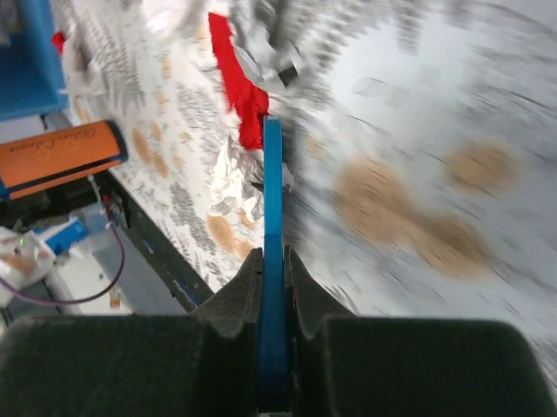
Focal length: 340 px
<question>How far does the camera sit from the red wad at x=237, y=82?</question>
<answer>Depth: 7.8 in.</answer>
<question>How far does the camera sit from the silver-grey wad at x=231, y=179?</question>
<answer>Depth: 8.7 in.</answer>
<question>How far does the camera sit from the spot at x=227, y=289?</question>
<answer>Depth: 3.8 in.</answer>
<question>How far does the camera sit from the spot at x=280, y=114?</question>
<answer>Depth: 7.6 in.</answer>
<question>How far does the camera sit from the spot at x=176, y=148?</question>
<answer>Depth: 12.2 in.</answer>
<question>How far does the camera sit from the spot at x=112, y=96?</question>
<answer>Depth: 14.8 in.</answer>
